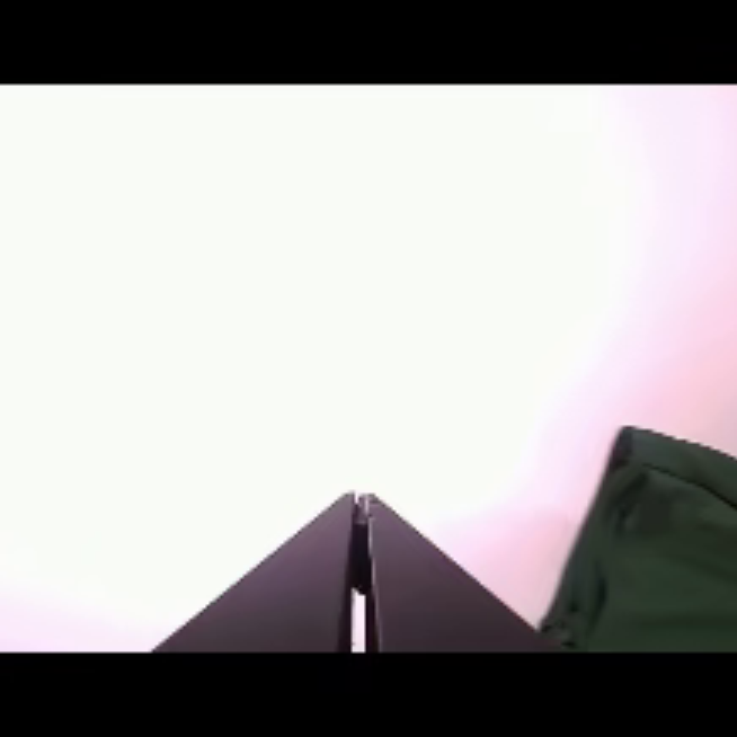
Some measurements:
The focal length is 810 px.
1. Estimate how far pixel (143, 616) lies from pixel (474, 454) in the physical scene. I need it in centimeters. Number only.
20.4
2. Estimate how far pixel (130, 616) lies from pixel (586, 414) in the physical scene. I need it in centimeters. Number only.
28.0
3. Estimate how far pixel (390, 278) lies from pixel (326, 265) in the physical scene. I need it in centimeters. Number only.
3.5
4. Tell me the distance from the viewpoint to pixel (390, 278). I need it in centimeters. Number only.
43.5
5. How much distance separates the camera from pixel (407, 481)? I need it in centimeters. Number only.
45.5
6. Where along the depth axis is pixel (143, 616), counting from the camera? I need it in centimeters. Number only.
44.0
